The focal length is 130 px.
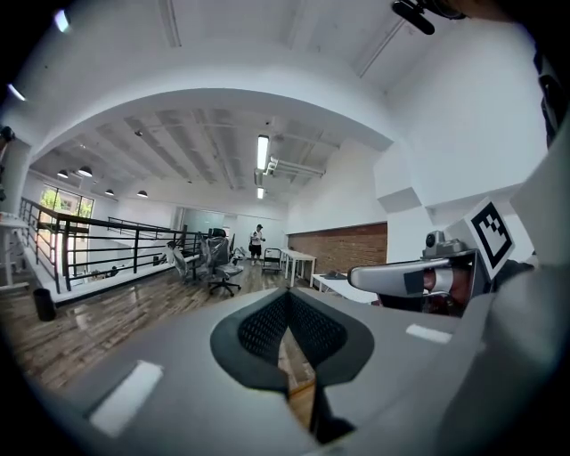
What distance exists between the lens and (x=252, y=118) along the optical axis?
87.39 inches

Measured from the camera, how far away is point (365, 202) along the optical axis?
1.65 meters

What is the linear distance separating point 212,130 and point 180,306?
3.51 meters

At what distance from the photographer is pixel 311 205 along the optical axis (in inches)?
140.61

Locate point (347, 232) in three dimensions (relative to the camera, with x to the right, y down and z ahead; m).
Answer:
(1.038, 0.160, 2.157)

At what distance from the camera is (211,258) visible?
7.440 ft

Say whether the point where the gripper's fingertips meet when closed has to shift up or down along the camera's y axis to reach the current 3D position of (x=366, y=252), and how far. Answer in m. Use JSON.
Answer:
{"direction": "down", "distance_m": 0.351}

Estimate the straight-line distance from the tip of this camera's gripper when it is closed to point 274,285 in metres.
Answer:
3.33

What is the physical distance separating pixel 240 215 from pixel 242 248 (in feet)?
4.60

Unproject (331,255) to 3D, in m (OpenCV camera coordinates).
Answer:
(0.909, 0.638, 2.584)

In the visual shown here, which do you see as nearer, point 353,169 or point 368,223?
point 368,223

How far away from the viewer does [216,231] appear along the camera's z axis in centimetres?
254.4

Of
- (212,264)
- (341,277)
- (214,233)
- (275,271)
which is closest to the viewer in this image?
(341,277)

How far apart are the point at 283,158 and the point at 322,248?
2.50 metres

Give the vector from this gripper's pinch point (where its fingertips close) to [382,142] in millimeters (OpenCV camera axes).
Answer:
(933, -844, 925)

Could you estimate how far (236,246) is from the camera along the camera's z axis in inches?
213.82

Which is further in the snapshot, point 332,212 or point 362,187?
point 332,212

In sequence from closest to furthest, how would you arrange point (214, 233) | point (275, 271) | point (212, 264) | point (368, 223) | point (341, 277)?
1. point (341, 277)
2. point (368, 223)
3. point (212, 264)
4. point (214, 233)
5. point (275, 271)

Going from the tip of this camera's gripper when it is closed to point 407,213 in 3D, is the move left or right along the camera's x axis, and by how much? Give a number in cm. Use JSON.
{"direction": "right", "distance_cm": 110.8}

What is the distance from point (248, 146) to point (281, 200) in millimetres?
3076

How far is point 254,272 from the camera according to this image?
3926 mm

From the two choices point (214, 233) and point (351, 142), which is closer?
point (351, 142)

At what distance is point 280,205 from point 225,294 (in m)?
4.36

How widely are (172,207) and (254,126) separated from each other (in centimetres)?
507.2

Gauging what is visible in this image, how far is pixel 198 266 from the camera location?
2.33m

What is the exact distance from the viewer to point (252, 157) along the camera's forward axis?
361.6 cm

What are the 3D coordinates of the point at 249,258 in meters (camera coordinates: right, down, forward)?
(-1.561, 1.506, 5.515)
